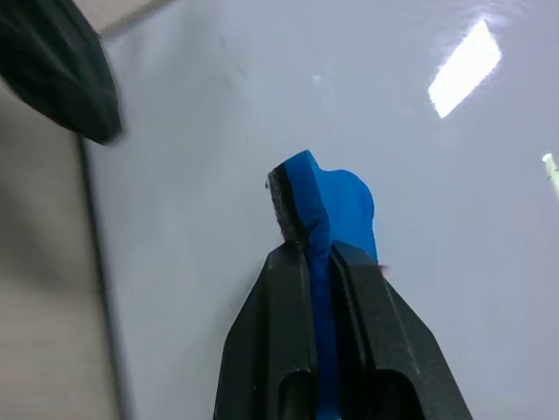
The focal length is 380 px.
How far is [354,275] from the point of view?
0.246 feet

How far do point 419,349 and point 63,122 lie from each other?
0.116 meters

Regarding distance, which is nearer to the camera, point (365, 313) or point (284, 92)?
point (365, 313)

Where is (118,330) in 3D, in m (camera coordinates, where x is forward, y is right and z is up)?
(0.162, -0.071, -0.053)

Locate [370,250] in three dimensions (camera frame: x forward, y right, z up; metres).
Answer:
(0.102, 0.024, -0.011)

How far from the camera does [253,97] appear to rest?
6.46 inches

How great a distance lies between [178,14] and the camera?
18.8 cm

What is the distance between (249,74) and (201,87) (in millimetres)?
24

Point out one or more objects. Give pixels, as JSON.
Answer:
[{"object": "eraser", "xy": [333, 208]}]

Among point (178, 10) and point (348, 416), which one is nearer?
point (348, 416)

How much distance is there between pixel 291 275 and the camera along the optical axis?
75 mm

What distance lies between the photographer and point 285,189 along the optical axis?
0.103 m

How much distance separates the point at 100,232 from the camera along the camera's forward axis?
17.7 cm

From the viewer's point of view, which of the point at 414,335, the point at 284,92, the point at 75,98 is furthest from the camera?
the point at 284,92

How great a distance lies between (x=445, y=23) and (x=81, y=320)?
0.193 metres

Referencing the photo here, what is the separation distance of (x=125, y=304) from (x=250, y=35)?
0.437ft

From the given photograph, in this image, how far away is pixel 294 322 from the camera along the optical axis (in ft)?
0.214

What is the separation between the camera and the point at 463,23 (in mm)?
149
